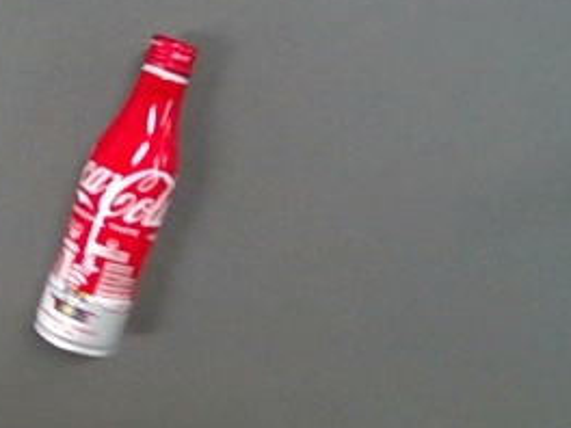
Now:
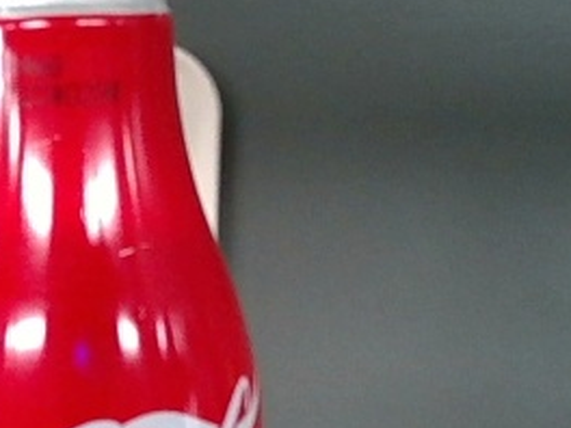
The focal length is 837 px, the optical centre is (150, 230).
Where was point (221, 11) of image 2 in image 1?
out of view
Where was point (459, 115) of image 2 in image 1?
out of view
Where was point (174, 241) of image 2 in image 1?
moved
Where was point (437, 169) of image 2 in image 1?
out of view
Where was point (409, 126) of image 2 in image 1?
out of view
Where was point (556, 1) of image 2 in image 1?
out of view
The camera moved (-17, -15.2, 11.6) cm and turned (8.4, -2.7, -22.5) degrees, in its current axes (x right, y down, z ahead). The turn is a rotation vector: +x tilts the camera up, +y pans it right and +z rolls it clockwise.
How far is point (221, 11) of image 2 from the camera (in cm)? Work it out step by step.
In image 1: out of view, so can't triangulate
Depth ≈ 39.6 cm
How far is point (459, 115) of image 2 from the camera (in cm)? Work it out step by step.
In image 1: out of view, so can't triangulate
Depth ≈ 38.6 cm
